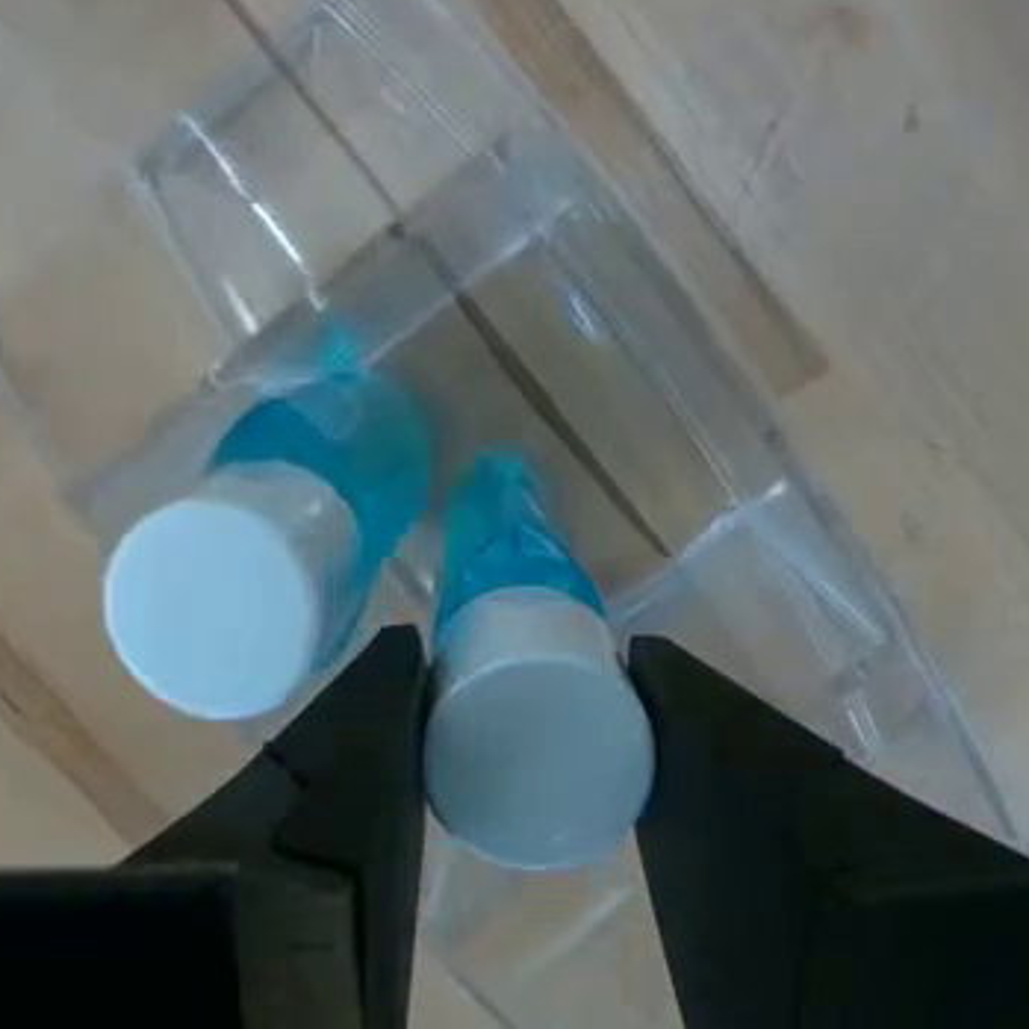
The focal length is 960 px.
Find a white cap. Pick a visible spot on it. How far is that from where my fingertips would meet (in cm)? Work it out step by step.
Where the fingertips would meet: pixel (524, 675), depth ≈ 11.0 cm
White cap: pixel (541, 750), depth ≈ 8.6 cm
Forward = object depth - fingertip depth = 8.6 - 11.0 = -2.4 cm
Right of the fingertips ≈ -0.1 cm
Down from the fingertips ≈ 0.3 cm
Total distance = √(forward² + right² + down²) = √((-2.4)² + (-0.1)² + 0.3²) = 2.4 cm
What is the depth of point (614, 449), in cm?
18.0
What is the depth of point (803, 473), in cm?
17.5
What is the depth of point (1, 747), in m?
0.214
